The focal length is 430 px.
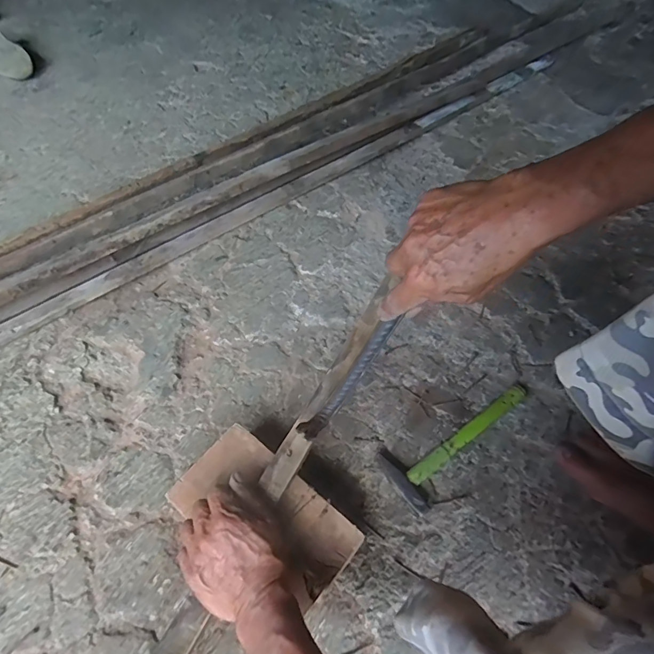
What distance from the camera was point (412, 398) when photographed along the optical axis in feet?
2.078

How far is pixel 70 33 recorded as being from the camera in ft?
4.024

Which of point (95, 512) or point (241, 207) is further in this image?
point (241, 207)

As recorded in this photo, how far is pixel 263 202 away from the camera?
83.3 cm

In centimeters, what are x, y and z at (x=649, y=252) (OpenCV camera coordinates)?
(59.5, -13.7, 79.1)

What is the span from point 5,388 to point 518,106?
3.948 feet

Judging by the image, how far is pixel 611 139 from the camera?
0.301 m

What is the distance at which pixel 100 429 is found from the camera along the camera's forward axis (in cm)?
60.7

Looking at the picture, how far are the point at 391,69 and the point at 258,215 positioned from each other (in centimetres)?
59.1

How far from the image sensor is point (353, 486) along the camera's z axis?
0.565 m

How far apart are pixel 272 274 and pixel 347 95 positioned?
0.546 m

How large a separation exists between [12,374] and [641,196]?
0.800 m

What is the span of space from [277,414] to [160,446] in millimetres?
165

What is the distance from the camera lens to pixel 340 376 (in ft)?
1.801

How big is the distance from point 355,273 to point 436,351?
0.652ft

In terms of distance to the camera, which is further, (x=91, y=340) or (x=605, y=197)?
(x=91, y=340)

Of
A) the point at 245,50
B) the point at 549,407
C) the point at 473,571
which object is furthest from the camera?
the point at 245,50

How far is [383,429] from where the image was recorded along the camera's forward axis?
60.7 centimetres

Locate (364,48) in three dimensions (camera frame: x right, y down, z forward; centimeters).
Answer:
(10.3, -76.5, 117.9)

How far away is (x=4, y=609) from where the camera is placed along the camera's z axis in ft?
1.608

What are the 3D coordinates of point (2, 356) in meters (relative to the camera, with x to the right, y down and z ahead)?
(-0.505, 0.046, 0.668)

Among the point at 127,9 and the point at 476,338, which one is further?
the point at 127,9

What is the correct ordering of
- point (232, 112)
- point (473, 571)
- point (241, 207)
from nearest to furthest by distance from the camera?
1. point (473, 571)
2. point (241, 207)
3. point (232, 112)
